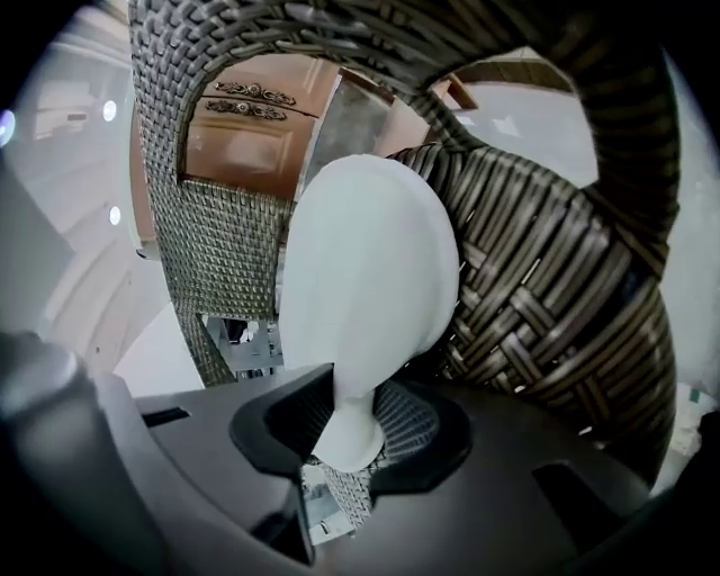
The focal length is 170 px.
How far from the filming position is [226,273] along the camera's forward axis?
0.868 ft

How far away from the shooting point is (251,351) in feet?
2.560

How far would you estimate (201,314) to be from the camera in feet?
0.927

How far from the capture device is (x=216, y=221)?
0.673ft

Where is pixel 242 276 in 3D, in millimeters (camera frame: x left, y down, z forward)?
(213, -18, 275)

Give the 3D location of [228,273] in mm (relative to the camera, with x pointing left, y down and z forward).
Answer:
(237, -22, 266)

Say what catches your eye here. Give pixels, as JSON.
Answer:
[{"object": "chair", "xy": [541, 293]}, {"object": "cushion", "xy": [366, 293]}]

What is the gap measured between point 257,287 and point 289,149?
26.5 cm

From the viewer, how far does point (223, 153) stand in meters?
0.199

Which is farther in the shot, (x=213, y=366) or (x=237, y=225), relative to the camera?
(x=213, y=366)

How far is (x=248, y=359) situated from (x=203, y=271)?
26.83 inches

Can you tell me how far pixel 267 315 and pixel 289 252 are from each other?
0.648 ft

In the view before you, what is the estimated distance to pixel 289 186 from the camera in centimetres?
28.7

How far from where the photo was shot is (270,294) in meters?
0.306

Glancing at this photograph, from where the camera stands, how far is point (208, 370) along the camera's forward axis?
0.891 feet

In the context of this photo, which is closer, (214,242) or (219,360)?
(214,242)

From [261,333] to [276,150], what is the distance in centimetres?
89.7
